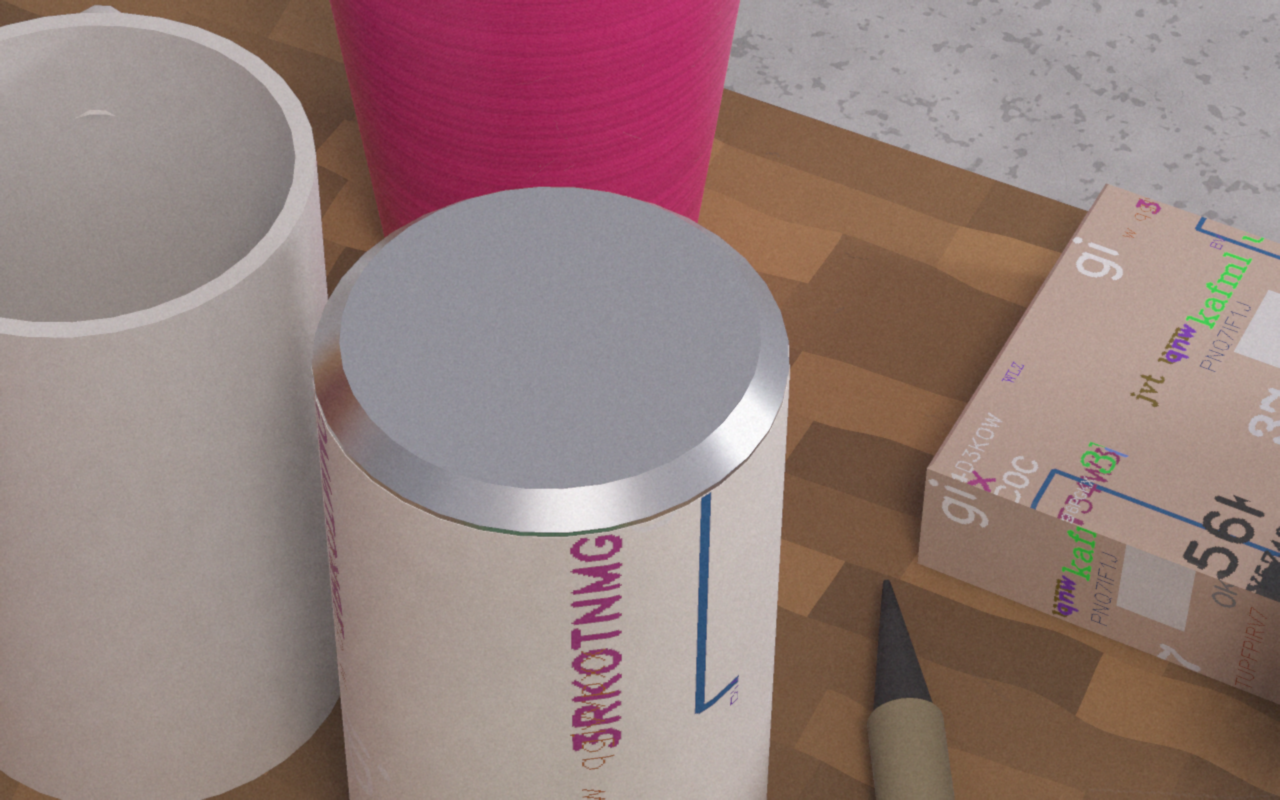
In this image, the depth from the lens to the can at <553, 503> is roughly 465 mm.
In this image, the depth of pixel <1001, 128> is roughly 1840 mm.
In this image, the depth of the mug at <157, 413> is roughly 514 mm.
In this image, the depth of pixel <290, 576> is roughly 559 mm.
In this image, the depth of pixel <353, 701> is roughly 521 mm.
